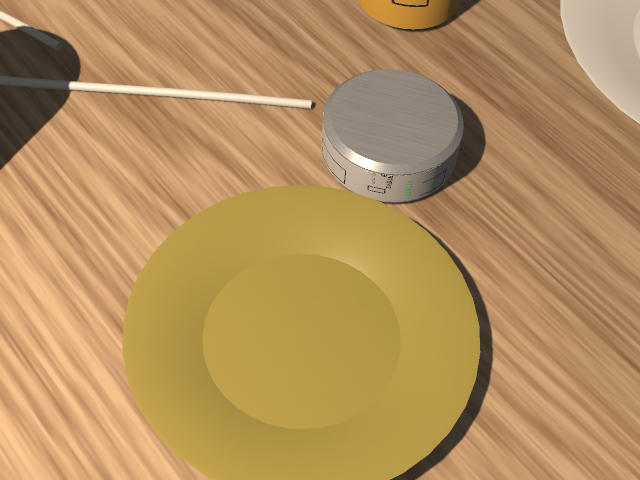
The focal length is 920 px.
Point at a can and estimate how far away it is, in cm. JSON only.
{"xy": [391, 135], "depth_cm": 53.9}
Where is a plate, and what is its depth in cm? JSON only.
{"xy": [301, 338], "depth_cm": 49.5}
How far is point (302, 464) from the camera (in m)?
0.446
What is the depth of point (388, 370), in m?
0.486
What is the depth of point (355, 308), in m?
0.507
